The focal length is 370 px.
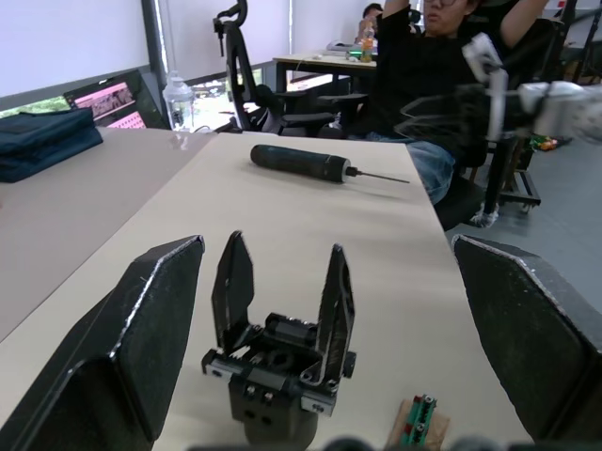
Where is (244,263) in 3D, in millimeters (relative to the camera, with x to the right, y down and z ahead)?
(-30, 23, 198)

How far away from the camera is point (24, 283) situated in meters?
0.36

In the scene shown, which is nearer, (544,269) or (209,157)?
(544,269)

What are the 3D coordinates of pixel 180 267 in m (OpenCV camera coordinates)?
(-0.027, 0.011, 0.084)

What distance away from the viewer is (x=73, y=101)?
777 mm

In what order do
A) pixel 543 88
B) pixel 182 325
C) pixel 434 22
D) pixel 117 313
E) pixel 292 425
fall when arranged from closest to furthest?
pixel 117 313 → pixel 182 325 → pixel 292 425 → pixel 543 88 → pixel 434 22

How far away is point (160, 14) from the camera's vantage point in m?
1.34

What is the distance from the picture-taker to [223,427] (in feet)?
0.78

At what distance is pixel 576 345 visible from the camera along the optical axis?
0.06 meters

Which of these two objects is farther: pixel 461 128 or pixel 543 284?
pixel 461 128

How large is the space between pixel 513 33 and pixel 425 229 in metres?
0.93

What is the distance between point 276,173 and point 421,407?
0.43 meters

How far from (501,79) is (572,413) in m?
0.43

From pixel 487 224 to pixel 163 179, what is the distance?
0.94m

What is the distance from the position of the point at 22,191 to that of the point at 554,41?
1.32 meters

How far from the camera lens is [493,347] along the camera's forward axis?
8.2cm

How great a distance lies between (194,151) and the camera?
689 millimetres

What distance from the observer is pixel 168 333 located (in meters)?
0.08

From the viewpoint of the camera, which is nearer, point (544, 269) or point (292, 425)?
point (544, 269)

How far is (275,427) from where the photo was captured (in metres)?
0.19

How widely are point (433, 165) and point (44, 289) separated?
0.94 m

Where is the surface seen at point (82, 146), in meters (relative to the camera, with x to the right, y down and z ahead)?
(-0.397, -0.135, 0.674)

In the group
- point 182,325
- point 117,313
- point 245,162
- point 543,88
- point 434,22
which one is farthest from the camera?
point 434,22
